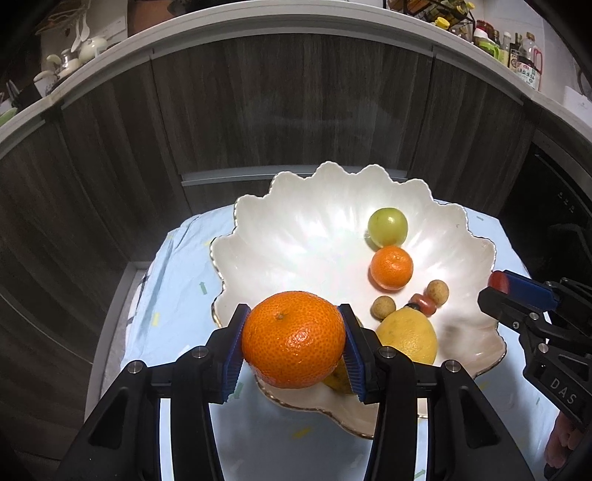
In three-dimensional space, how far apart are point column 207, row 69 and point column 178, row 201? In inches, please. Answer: 14.2 in
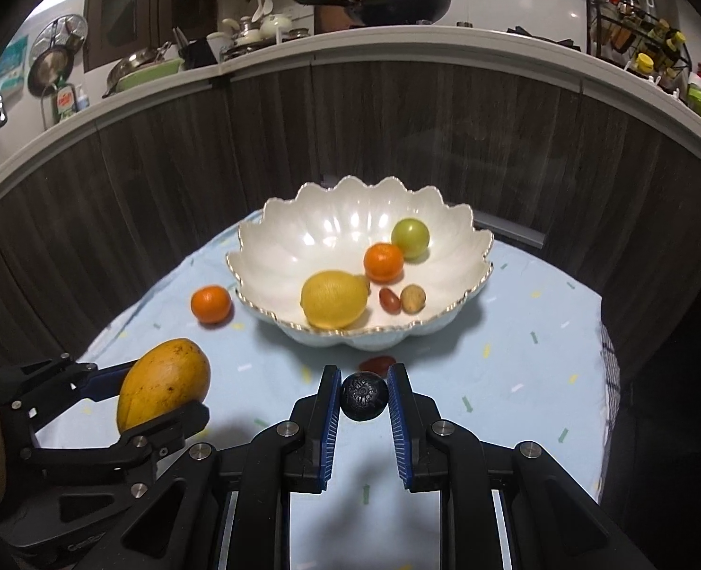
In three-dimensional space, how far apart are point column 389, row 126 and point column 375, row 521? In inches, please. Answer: 26.1 in
